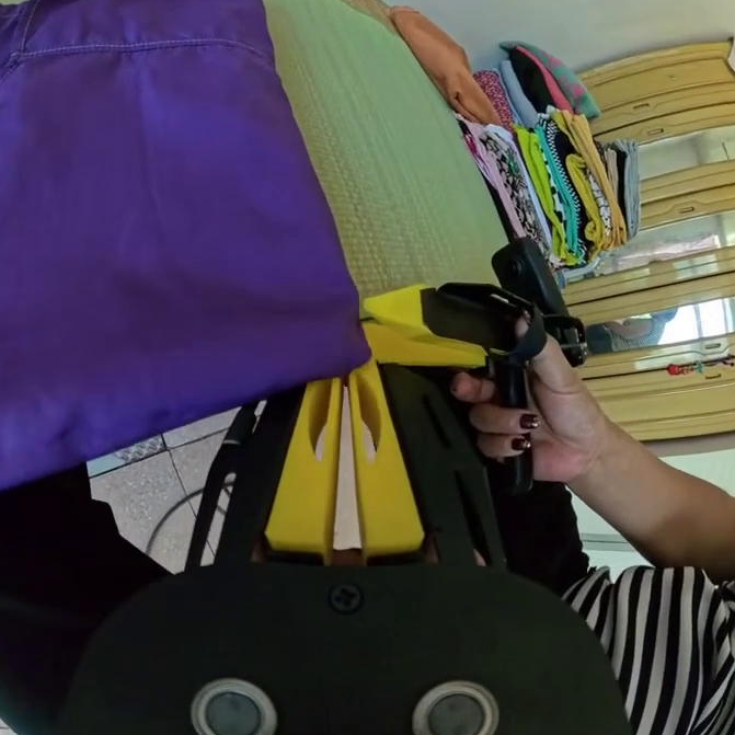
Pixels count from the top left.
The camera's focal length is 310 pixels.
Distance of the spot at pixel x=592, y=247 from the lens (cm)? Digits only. 89.0
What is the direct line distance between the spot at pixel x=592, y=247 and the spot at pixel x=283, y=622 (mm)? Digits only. 1270
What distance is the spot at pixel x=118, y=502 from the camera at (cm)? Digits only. 73.2
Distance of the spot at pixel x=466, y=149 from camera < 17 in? No
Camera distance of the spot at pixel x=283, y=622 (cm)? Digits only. 4.2
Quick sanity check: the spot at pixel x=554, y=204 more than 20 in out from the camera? Yes
